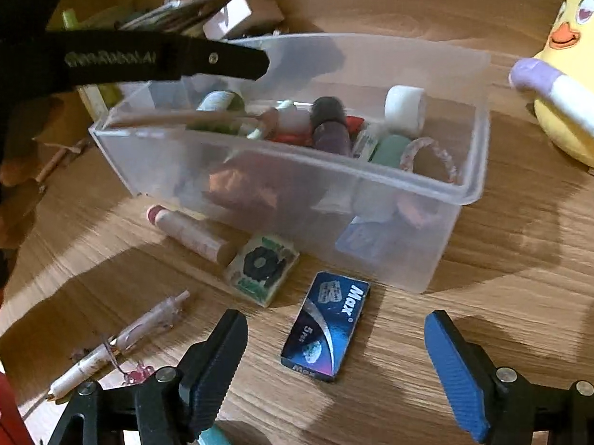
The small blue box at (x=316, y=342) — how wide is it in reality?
Approximately 2.7 cm.
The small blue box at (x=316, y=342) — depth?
Approximately 12.4 cm.
